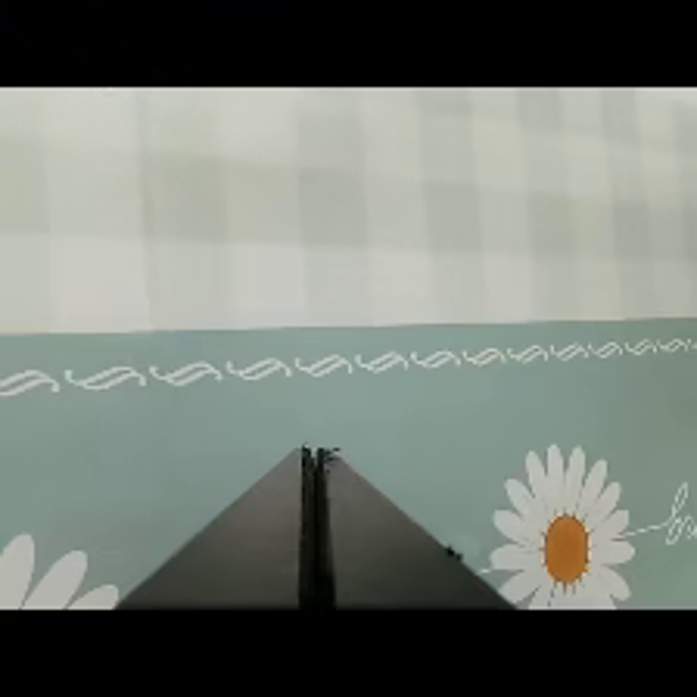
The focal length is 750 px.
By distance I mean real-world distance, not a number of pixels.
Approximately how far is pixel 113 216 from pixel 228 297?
0.060 m

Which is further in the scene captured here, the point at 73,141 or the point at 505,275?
the point at 505,275

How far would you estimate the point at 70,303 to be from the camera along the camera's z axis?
0.296 metres

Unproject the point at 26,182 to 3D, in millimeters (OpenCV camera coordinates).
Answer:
(-116, -70, 291)

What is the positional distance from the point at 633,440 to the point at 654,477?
0.031m

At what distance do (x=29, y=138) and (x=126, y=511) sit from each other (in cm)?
15.3

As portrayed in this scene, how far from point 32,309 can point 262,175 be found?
0.122 metres

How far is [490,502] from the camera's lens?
0.403 metres

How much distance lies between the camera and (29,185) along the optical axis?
11.48 inches

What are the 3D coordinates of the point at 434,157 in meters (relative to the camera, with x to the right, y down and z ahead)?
(0.059, -0.110, 0.405)

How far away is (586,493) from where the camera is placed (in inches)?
17.47

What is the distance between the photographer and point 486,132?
1.404ft

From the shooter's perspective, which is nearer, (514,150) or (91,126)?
(91,126)

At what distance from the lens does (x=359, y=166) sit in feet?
1.240

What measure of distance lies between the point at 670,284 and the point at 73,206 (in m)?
0.396

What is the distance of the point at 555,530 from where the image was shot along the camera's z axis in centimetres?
42.7

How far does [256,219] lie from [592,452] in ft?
0.823

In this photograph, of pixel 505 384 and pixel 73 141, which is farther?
pixel 505 384

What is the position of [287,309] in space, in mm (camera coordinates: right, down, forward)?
(-17, -24, 349)

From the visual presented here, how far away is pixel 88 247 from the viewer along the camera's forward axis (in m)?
0.302

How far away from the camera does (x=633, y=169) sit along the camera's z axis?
1.634 feet
